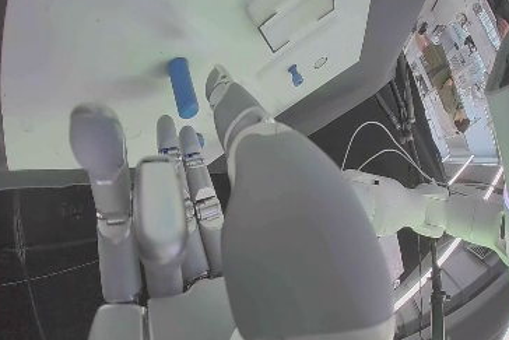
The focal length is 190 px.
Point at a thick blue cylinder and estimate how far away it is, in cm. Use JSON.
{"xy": [182, 87], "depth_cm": 13.3}
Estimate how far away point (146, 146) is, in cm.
24.8
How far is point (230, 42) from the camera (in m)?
0.158
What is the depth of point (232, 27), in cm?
14.4
